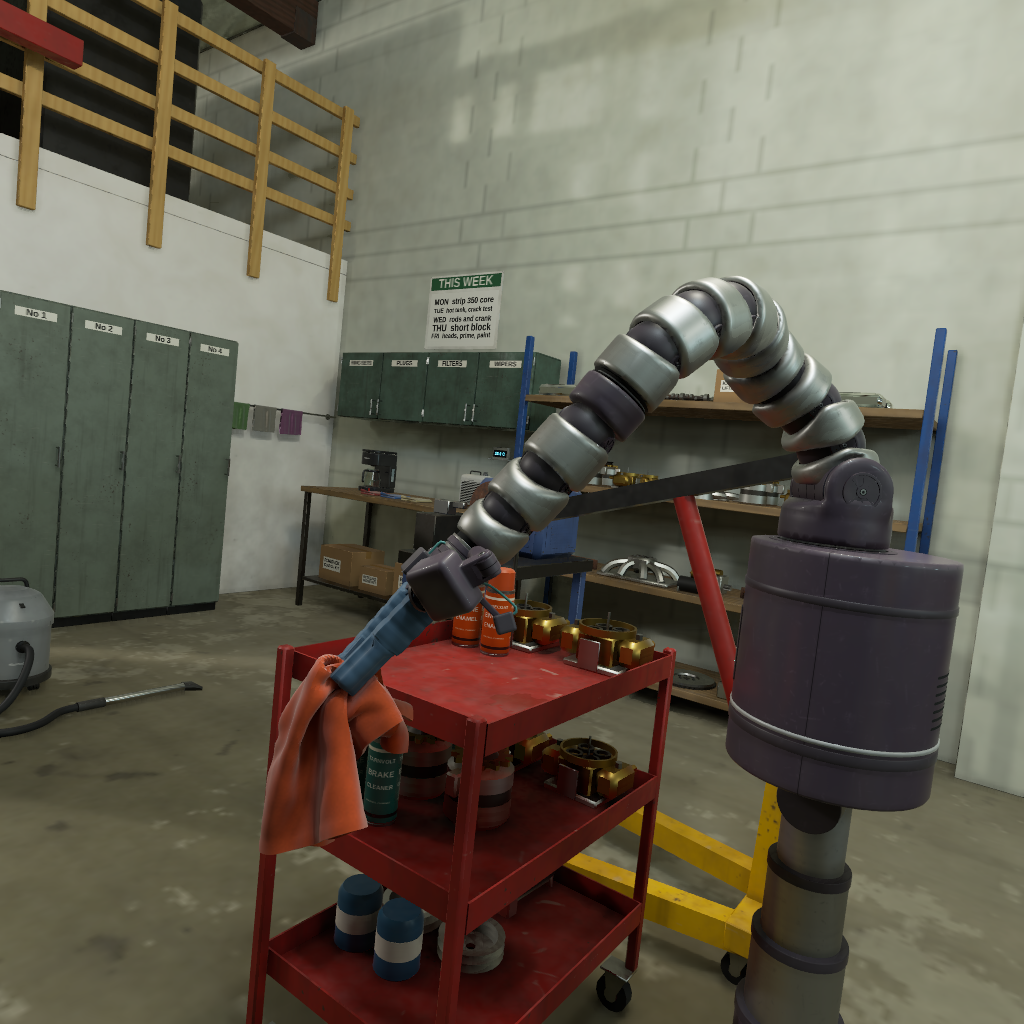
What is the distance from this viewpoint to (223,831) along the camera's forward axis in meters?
2.274

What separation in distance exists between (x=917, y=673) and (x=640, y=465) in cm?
361.3

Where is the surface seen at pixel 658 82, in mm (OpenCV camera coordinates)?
(902, -2643, 4481)

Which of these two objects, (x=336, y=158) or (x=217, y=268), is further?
(x=336, y=158)

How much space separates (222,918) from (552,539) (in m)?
2.019

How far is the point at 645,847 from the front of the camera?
166.1 cm

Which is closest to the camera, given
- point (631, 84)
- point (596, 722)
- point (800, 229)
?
point (596, 722)

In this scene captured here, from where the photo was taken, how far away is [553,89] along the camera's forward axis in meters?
4.932

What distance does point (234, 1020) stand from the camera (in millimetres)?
1548

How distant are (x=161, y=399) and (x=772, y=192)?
3825mm

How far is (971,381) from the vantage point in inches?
138.32

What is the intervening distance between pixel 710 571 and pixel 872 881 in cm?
128.5

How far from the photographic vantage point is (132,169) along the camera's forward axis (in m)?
4.922

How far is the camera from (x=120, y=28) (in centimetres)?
475.4

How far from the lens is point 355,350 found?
239.06 inches

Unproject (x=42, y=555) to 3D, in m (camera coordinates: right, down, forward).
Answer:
(-2.643, 0.245, 4.098)

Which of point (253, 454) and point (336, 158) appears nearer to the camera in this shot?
point (253, 454)

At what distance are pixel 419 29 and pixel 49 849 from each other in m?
5.954

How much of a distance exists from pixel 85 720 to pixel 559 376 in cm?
330.9

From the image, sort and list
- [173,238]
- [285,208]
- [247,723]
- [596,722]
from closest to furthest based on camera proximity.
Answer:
[247,723] < [596,722] < [173,238] < [285,208]

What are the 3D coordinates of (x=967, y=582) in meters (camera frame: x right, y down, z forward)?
(2.201, 0.341, 3.518)

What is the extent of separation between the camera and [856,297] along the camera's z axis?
12.517 ft

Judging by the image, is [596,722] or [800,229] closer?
[596,722]
